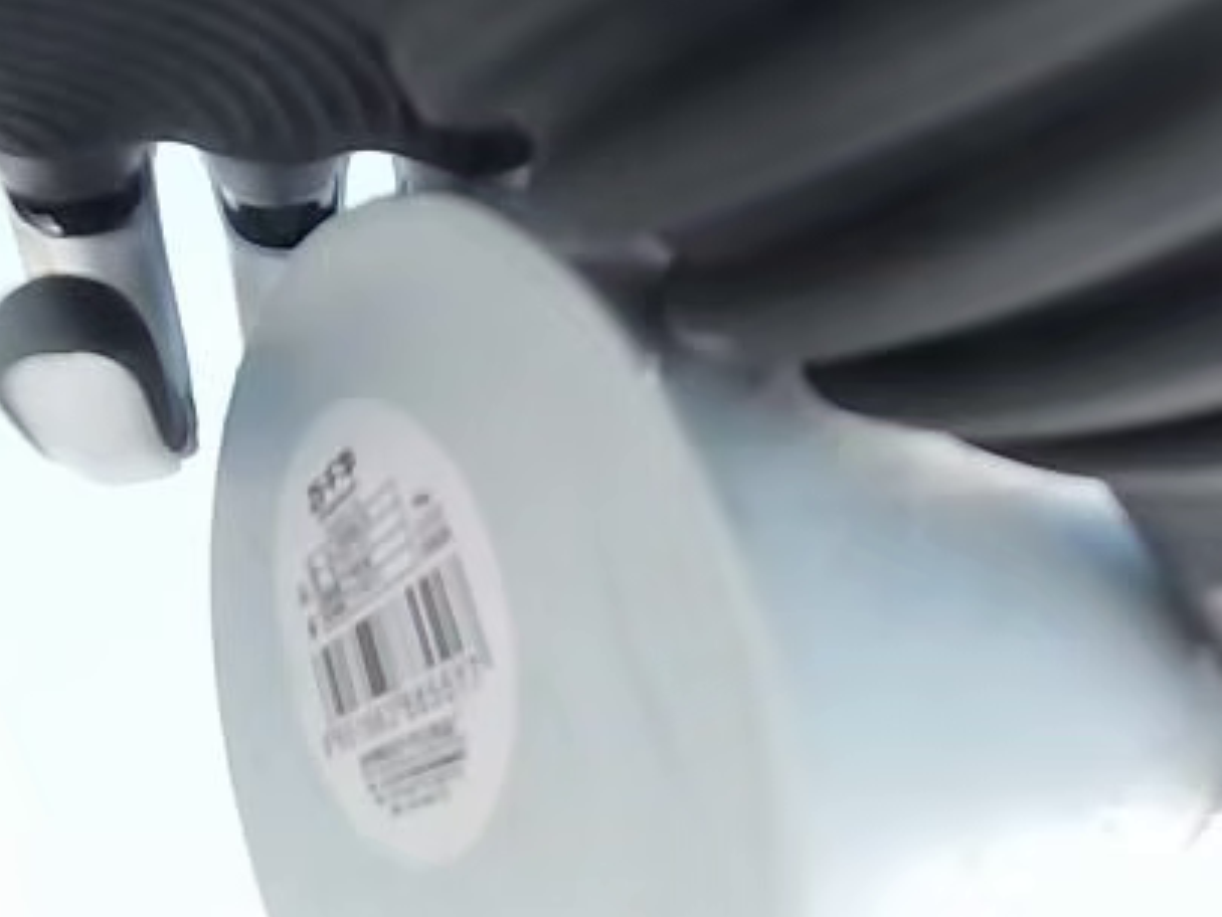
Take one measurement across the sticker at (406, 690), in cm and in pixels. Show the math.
True span ≈ 4.9 cm
Opposite edges: (367, 402), (430, 862)
Span in pixels = √((430 − 367)² + (862 − 402)²) = 464 px
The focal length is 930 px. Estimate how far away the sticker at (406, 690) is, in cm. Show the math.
Distance = focal length × true span ÷ span in pixels = 930 × 4.9 ÷ 464 = 9.8 cm
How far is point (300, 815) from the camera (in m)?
0.121
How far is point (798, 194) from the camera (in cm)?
6.0
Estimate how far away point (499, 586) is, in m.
0.084
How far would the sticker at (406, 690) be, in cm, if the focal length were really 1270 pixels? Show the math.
Distance = focal length × true span ÷ span in pixels = 1270 × 4.9 ÷ 464 = 13.4 cm
